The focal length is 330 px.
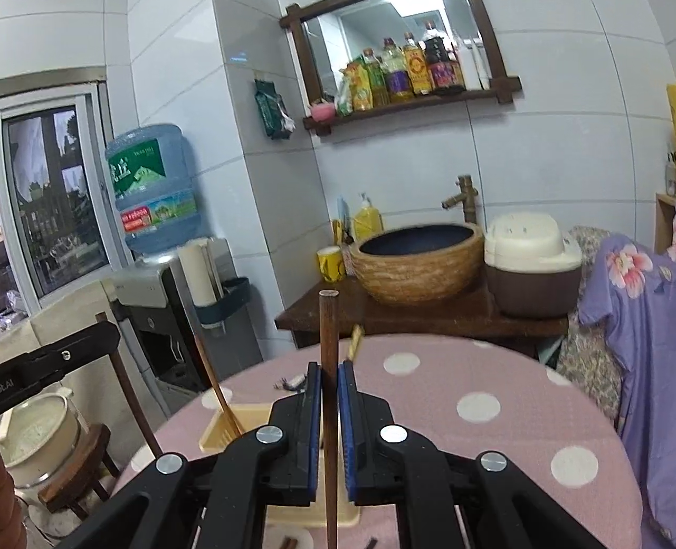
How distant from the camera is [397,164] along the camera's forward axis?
1.084 metres

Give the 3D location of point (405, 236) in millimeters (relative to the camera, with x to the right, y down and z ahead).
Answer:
(218, -124, 1041)

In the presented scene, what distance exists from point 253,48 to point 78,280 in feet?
3.214

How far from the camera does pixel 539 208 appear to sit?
0.926 m

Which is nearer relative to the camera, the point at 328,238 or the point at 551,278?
the point at 551,278

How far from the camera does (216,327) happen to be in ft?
2.867

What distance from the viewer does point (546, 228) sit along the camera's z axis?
1.927 feet

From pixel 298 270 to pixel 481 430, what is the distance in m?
0.795

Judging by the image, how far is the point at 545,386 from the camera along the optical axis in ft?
1.410

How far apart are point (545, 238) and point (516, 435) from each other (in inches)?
15.12

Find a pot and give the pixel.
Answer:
[46,438]

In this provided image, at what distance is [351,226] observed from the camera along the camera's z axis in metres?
1.190

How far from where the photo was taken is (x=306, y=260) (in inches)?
44.04

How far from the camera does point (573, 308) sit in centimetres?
58.0

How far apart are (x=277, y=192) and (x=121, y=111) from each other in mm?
740

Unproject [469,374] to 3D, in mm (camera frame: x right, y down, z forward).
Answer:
(233, 174, 521)

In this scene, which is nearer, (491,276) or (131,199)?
(491,276)

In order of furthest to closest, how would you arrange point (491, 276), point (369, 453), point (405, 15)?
point (405, 15), point (491, 276), point (369, 453)

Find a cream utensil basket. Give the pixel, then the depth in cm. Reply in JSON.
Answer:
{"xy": [221, 431], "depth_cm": 30.8}
